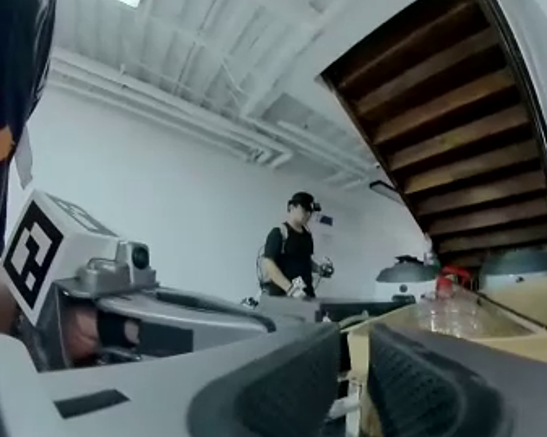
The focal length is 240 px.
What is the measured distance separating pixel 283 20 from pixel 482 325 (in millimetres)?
2061

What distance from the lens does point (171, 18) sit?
1.559 m

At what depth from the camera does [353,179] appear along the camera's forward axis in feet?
10.089

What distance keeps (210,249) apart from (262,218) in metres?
0.644

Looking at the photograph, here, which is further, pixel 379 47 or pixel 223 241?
pixel 223 241

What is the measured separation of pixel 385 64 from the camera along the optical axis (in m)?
1.381

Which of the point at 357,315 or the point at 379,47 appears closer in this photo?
the point at 357,315

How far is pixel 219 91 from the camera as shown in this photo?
2.307m

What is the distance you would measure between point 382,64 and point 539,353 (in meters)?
1.796

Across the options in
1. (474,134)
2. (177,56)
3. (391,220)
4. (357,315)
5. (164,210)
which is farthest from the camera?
(391,220)

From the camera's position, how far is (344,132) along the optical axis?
2.530 meters

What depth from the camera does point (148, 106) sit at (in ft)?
7.695

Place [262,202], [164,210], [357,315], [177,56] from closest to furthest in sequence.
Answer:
1. [357,315]
2. [177,56]
3. [164,210]
4. [262,202]

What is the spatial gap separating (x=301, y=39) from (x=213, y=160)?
1.604 m

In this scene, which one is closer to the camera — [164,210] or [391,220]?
[164,210]

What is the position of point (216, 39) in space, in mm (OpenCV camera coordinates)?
(-534, -1367, 1740)

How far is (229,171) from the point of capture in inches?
107.16

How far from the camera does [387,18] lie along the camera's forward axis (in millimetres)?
1052

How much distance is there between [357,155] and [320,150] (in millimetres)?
484

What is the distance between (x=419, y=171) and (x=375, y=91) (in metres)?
0.797

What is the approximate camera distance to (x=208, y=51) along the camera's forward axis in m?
1.862

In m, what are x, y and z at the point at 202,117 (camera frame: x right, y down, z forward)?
(-0.709, -0.925, 2.308)

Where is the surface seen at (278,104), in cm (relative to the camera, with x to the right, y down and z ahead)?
(0.3, -109.2, 228.9)
